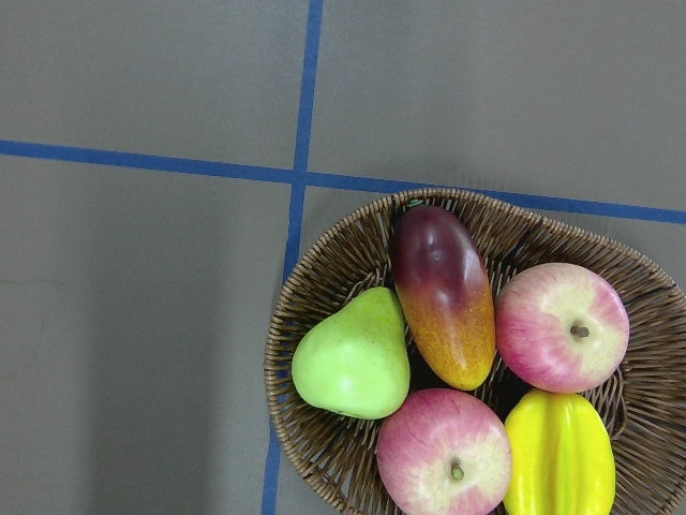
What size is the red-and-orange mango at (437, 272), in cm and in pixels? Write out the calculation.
Physical size ≈ 12.2 cm
Edges: (415, 206), (477, 386)
Apparent size = √((477 − 415)² + (386 − 206)²) = 190 px
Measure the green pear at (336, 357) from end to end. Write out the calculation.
Physical size ≈ 7.1 cm
Edges: (292, 363), (405, 349)
Apparent size = √((405 − 292)² + (363 − 349)²) = 114 px
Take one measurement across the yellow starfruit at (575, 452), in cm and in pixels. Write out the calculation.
Physical size ≈ 6.6 cm
Edges: (512, 452), (612, 452)
Apparent size = 612 − 512 = 100 px
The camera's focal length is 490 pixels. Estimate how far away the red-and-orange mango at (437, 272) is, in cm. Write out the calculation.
Depth = focal length × physical size / apparent size = 490 × 12.2 / 190 = 31.5 cm
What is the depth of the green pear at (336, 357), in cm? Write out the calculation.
Depth = focal length × physical size / apparent size = 490 × 7.1 / 114 = 30.5 cm
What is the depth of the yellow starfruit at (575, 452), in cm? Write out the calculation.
Depth = focal length × physical size / apparent size = 490 × 6.6 / 100 = 32.3 cm
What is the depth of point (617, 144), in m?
0.387
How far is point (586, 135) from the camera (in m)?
0.384
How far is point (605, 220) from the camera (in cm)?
38.5
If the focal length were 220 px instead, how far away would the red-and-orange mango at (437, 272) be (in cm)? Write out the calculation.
Depth = focal length × physical size / apparent size = 220 × 12.2 / 190 = 14.1 cm
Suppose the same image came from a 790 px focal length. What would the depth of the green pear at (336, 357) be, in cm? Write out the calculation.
Depth = focal length × physical size / apparent size = 790 × 7.1 / 114 = 49.2 cm
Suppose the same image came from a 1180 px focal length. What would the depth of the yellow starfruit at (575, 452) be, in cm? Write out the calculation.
Depth = focal length × physical size / apparent size = 1180 × 6.6 / 100 = 77.9 cm
